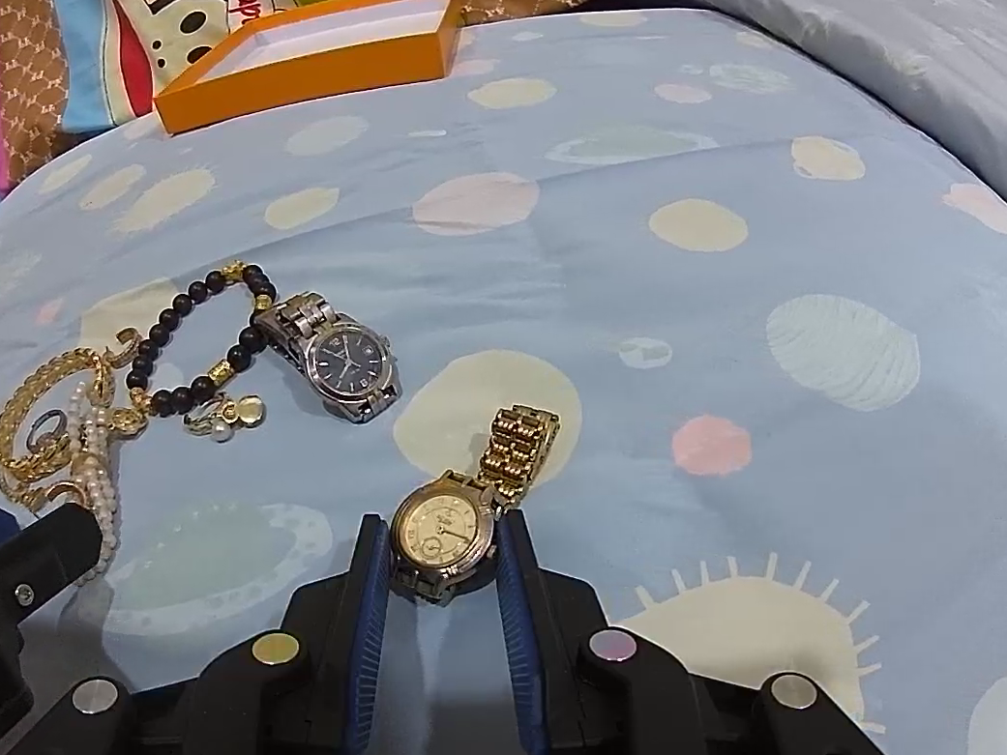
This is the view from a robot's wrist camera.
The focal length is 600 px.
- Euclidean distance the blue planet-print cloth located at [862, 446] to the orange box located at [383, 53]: 33.0 cm
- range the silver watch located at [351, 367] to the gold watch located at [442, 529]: 6.0 cm
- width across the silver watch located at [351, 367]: 2.2 cm
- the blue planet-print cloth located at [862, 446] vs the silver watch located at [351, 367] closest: The blue planet-print cloth
